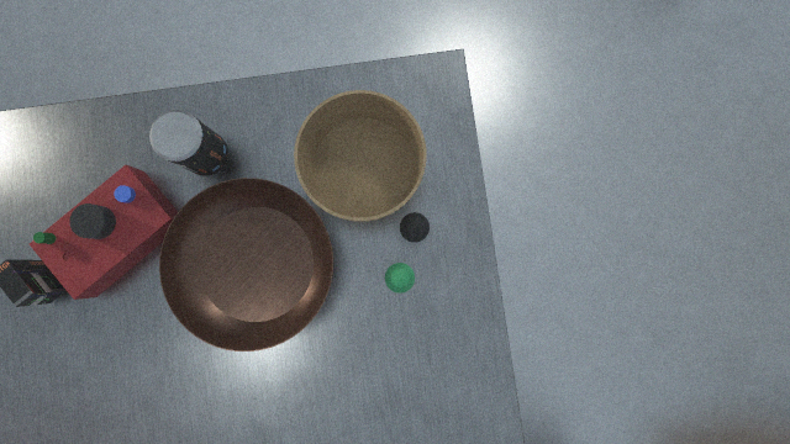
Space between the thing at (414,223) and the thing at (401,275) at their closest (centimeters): 3.2 cm
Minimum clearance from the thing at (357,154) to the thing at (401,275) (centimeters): 6.8 cm
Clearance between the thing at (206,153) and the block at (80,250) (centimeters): 5.2 cm
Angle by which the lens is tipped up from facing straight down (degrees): 5°
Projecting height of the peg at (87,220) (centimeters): 3.0 cm
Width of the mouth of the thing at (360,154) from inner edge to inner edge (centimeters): 16.4 cm
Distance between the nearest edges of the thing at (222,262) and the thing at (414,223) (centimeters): 9.9 cm
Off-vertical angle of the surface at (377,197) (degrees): 90°
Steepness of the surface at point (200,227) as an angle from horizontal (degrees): 40°
